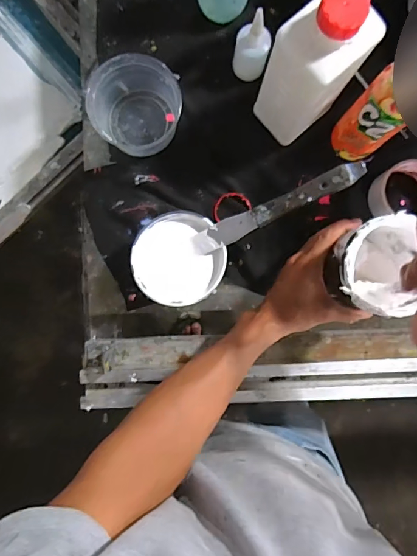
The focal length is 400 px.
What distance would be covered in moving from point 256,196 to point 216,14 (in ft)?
0.809

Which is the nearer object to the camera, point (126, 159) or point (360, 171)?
point (360, 171)

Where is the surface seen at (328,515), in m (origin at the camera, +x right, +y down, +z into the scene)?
(0.105, 0.208, 0.355)

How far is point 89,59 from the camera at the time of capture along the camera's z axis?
1.806 feet

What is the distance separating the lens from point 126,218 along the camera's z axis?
21.81 inches

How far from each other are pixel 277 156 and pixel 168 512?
17.16 inches

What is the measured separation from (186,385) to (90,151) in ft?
1.132

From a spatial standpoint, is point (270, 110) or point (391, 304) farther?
point (270, 110)

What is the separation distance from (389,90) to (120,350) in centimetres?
44.4

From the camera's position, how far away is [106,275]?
0.554 m

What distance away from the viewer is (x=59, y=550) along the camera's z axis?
255 millimetres

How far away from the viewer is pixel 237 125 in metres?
0.549

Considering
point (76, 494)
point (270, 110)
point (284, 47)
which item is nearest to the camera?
point (76, 494)

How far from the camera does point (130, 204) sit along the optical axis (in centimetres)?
55.2

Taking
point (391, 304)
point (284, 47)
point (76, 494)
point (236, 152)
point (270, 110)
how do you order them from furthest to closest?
point (236, 152)
point (270, 110)
point (391, 304)
point (284, 47)
point (76, 494)

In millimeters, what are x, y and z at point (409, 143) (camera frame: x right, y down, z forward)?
(276, -184, 556)

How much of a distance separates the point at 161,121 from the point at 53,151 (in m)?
0.212

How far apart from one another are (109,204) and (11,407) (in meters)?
1.108

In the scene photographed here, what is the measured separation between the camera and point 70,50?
2.140ft

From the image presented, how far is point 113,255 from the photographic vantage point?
55.7 cm

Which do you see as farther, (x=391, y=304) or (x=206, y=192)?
(x=206, y=192)

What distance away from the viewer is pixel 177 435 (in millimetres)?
389

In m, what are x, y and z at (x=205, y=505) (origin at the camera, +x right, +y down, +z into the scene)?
(-0.002, 0.208, 0.369)
